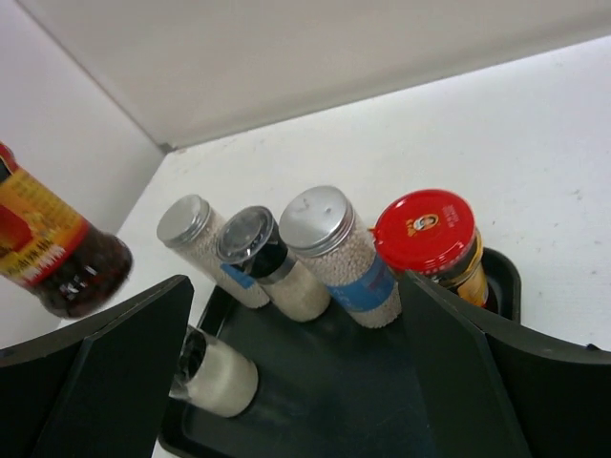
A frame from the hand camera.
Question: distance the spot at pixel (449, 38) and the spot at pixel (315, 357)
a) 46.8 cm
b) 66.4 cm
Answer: a

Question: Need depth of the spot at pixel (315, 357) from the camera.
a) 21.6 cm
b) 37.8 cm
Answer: b

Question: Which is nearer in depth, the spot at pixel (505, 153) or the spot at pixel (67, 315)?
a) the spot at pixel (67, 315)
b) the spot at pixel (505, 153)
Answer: a

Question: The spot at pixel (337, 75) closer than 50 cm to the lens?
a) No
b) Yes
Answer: a

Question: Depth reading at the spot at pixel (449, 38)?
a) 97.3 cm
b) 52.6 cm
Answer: b

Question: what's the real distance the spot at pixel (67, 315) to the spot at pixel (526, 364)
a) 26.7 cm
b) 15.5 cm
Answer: a

